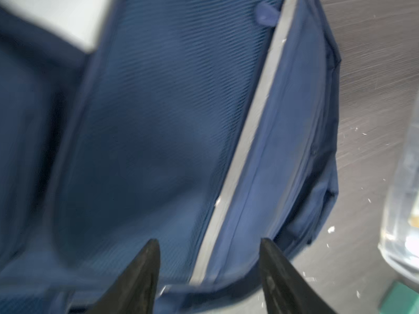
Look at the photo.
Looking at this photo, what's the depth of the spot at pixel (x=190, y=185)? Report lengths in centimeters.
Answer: 12 centimeters
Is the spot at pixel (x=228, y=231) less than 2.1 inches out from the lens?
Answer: no
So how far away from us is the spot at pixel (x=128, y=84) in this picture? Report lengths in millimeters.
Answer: 85 millimeters
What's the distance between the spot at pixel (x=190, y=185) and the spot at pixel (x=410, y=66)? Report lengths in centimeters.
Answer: 43 centimeters
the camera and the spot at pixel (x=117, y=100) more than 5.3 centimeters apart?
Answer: yes
